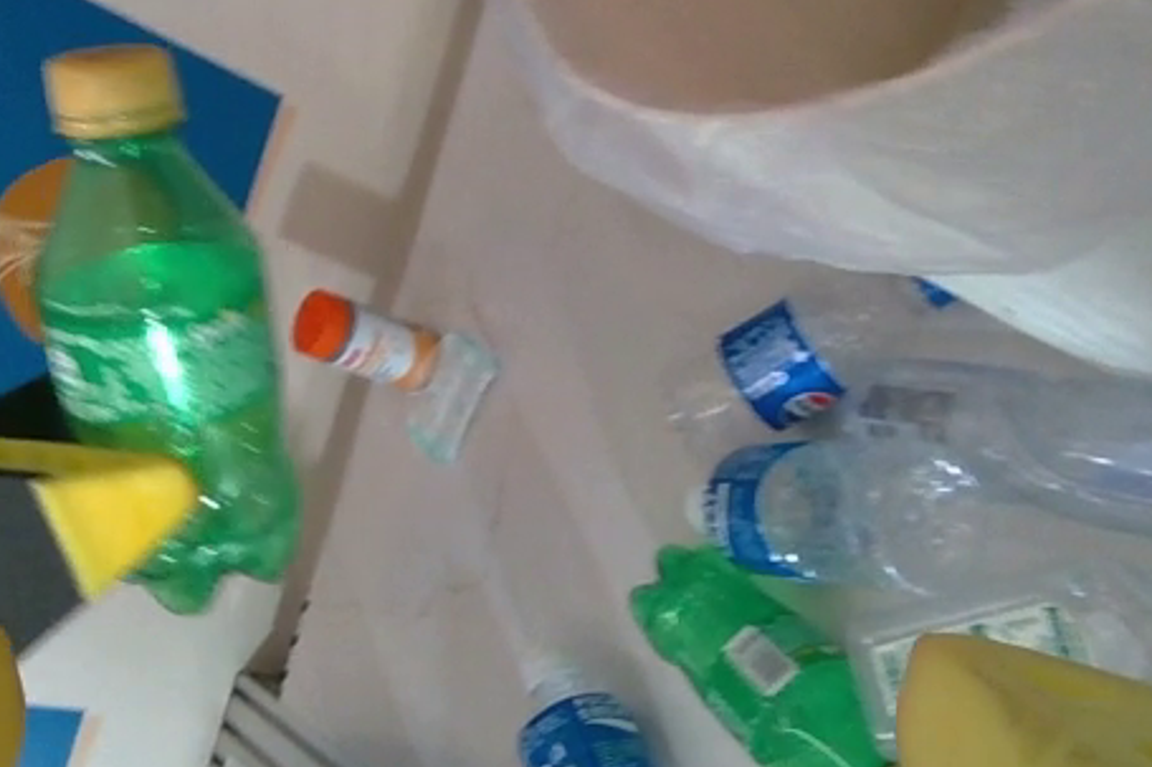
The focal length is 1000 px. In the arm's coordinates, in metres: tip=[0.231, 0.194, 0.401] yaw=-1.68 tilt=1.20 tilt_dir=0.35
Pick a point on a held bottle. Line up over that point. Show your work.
Held bottle: pixel (160, 360)
Spot straight below the gripper: right of the image
Offset right in the image ≈ -0.143 m
Offset up in the image ≈ 0.098 m
Image right, in the arm's axes = (cos(yaw), sin(yaw)) = (cos(-1.68), sin(-1.68)) = (-0.109, -0.994)
Image up, in the arm's axes = (-sin(yaw), cos(yaw)) = (0.994, -0.109)
Move = offset right × image right + offset up × image up = -0.143 × (-0.109, -0.994) + 0.098 × (0.994, -0.109) = (0.113, 0.131) m
Goal = tip + move = (0.231, 0.194) + (0.113, 0.131) = (0.344, 0.325) m
Length of the move = √(0.113² + 0.131²) = 0.173 m
Lined up before the move (within 0.02 m)? 0.173 ≥ 0.02, so no
